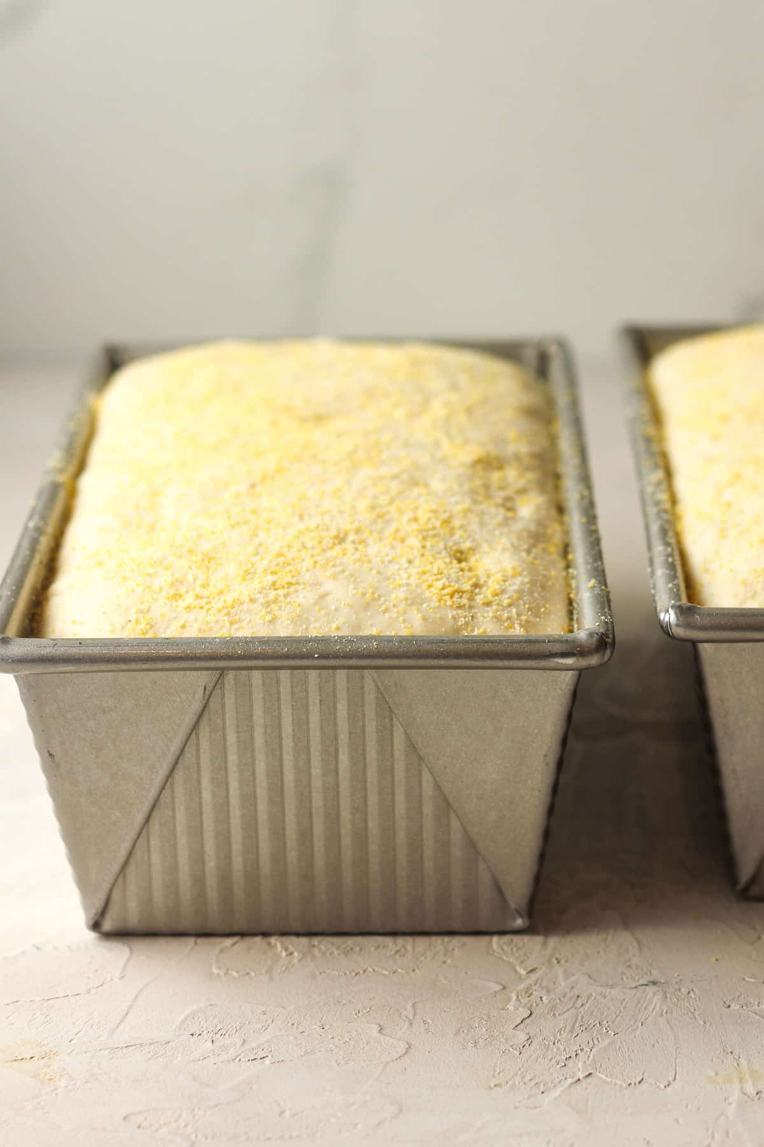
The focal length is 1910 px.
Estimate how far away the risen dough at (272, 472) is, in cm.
44.8
